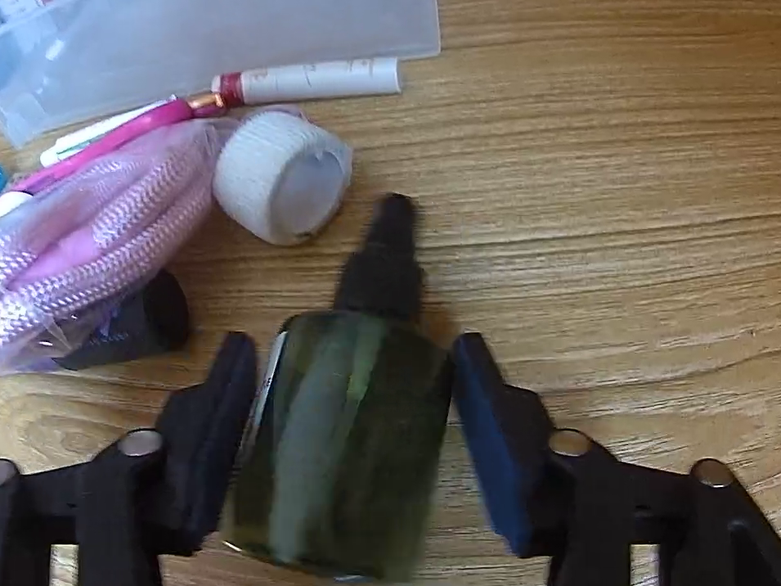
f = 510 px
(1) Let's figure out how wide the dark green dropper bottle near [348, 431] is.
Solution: 38 millimetres, roughly.
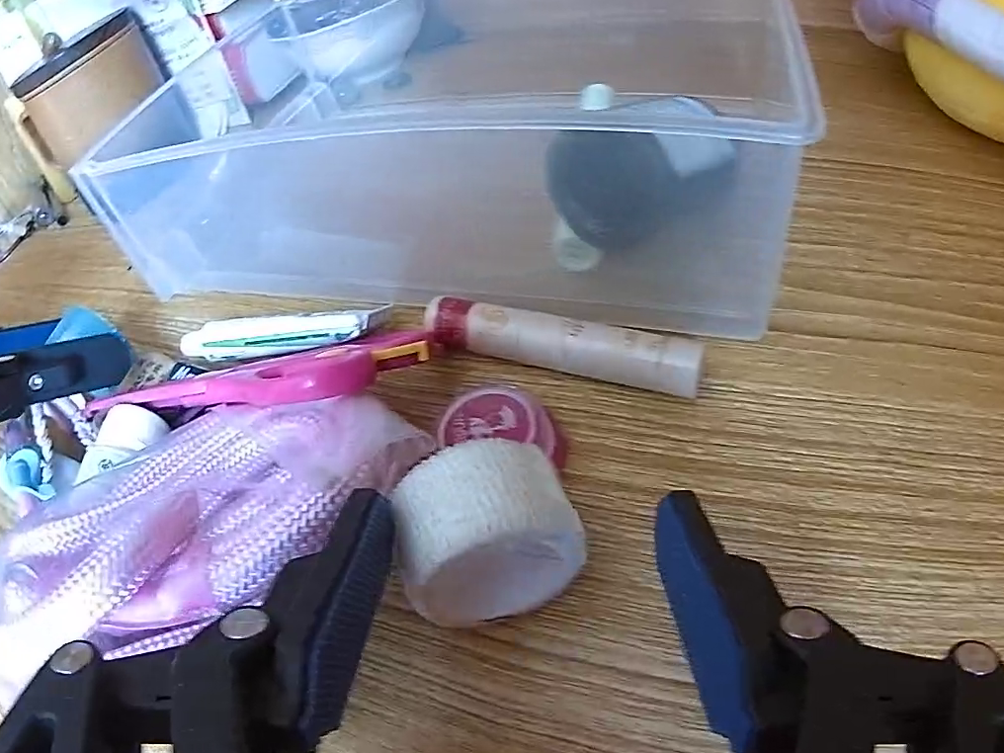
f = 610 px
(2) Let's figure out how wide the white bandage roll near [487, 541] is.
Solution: 35 millimetres, roughly.
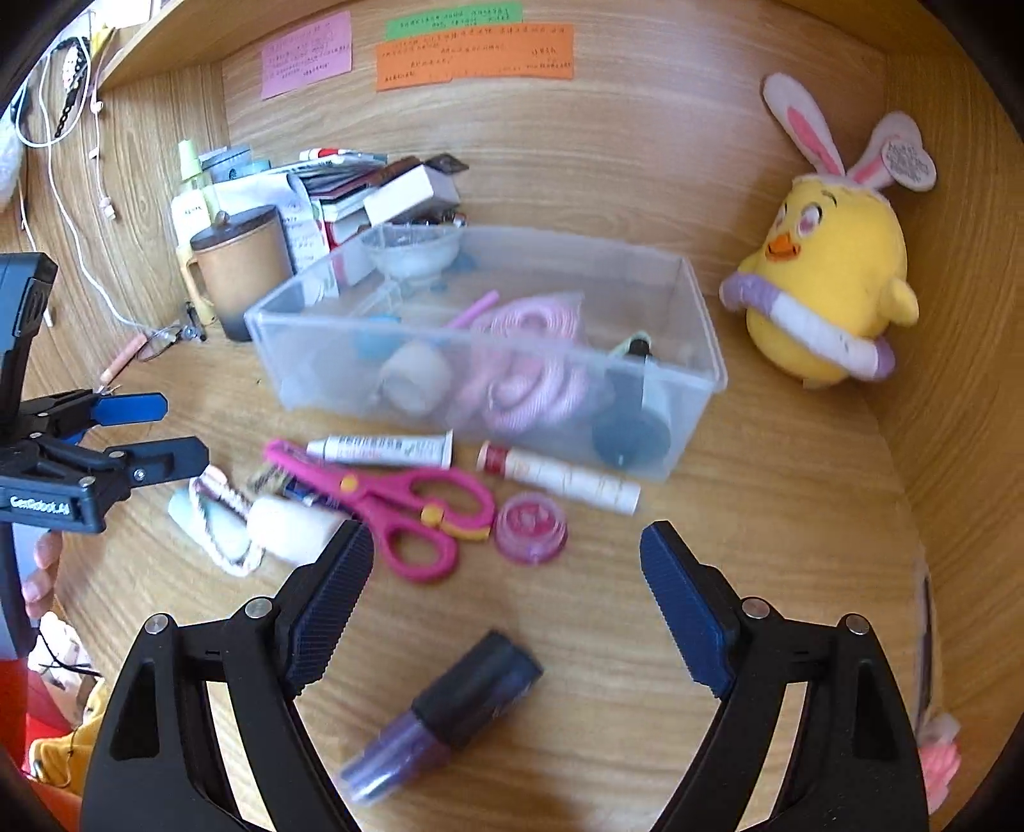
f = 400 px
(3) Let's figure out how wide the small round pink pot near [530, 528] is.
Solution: 33 millimetres, roughly.
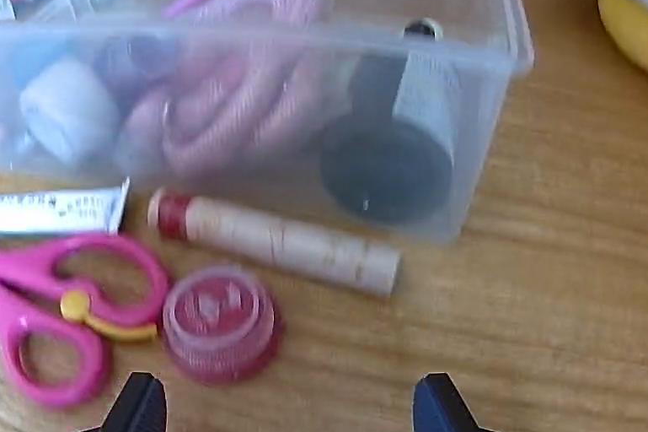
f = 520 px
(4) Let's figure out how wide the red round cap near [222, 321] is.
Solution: 32 millimetres, roughly.
